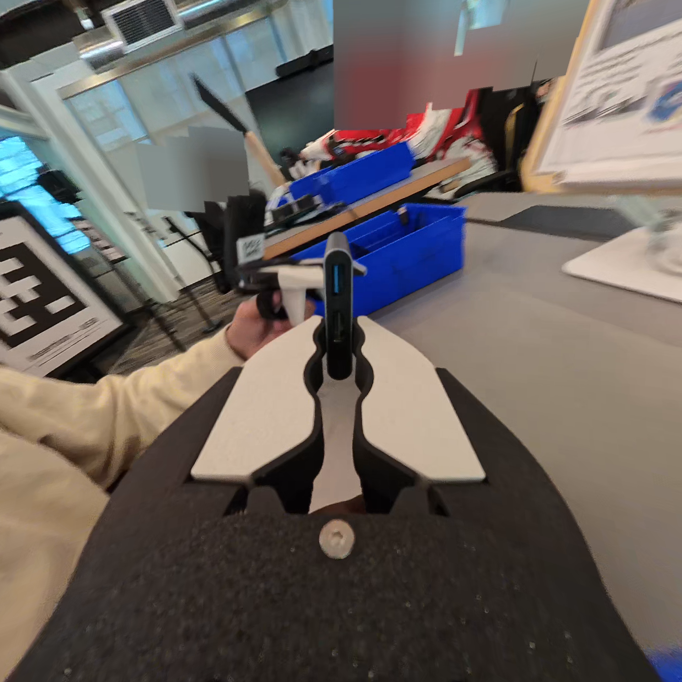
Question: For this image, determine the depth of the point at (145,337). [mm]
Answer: The camera is 3563 mm from the point at (145,337).

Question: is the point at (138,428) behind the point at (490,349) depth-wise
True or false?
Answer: true

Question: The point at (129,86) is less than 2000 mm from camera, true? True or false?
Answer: false

